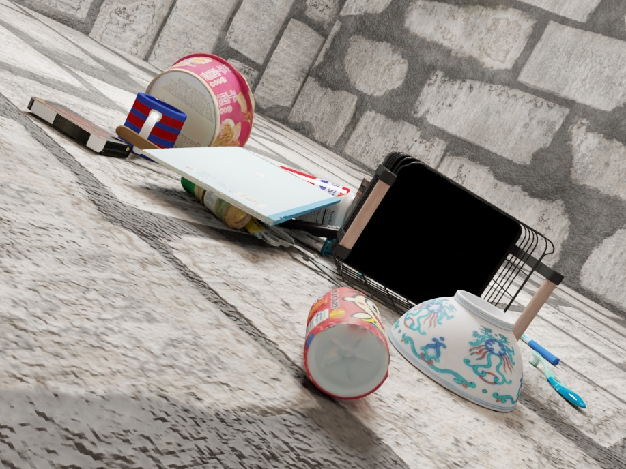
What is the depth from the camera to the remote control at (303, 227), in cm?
85.2
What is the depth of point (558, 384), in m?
0.793
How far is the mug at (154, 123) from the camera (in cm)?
87.8
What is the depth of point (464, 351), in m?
0.601
